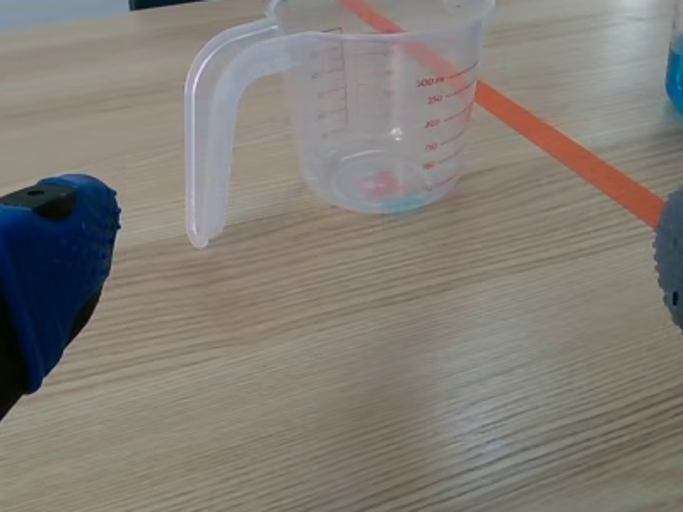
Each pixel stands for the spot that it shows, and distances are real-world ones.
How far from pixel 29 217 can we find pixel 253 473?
0.12 meters

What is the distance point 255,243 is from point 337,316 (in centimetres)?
6.0

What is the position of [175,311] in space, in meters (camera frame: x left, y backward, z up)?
(0.063, -0.254, -0.021)

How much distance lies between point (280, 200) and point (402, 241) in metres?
0.07

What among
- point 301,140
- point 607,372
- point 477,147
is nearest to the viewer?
point 607,372

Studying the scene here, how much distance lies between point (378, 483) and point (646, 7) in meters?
0.51

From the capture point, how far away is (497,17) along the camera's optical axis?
21.22 inches

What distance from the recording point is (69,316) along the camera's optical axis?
102mm

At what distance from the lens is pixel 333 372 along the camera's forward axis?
225 millimetres

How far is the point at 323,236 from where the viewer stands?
0.957ft

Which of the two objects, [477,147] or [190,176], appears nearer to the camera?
[190,176]

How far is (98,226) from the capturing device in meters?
0.11

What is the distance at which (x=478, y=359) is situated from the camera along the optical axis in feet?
0.75

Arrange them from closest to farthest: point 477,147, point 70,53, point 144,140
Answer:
point 477,147 → point 144,140 → point 70,53

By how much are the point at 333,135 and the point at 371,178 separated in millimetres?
26

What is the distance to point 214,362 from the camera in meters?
0.23

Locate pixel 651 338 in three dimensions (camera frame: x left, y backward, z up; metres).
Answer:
(-0.106, -0.233, -0.028)

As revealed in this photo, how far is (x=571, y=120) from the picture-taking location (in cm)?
37.6

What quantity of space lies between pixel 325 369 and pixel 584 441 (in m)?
0.08

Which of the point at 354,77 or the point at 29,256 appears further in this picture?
the point at 354,77

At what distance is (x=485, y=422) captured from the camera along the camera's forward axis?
0.678ft

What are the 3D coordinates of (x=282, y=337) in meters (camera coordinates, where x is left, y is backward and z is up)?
(0.021, -0.240, -0.029)

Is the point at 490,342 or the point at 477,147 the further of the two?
the point at 477,147
